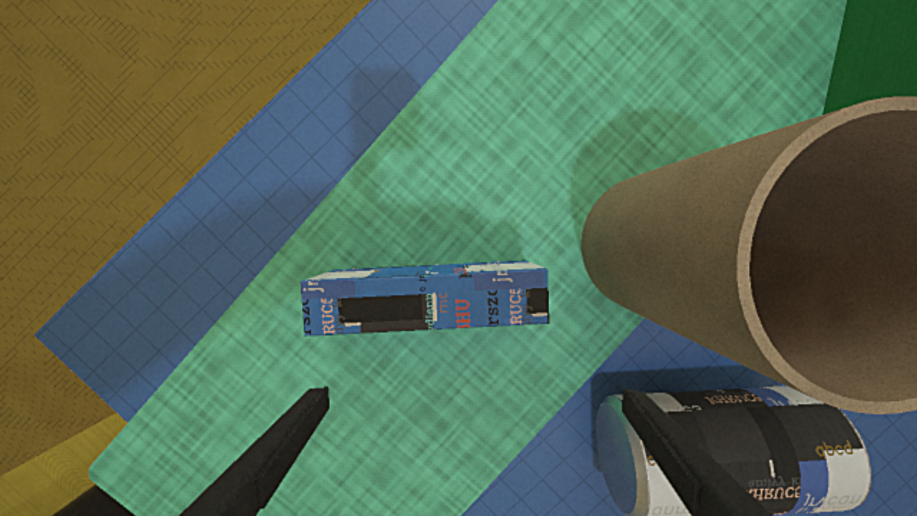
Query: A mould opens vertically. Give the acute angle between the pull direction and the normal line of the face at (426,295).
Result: 0 deg
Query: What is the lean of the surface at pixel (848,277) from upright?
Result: 1 deg
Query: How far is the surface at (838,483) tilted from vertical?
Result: 87 deg
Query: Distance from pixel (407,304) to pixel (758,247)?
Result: 19.3 cm
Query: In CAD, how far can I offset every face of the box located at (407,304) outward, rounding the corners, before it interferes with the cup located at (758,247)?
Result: 3.5 cm
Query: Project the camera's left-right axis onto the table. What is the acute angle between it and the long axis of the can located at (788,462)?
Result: 3 deg
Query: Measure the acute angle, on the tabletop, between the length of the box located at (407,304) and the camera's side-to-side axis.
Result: 3 deg
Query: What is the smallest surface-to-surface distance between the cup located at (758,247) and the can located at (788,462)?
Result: 4.3 cm
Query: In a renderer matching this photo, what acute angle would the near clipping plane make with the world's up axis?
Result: 86 deg
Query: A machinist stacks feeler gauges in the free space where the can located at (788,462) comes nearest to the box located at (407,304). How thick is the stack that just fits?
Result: 7.1 cm
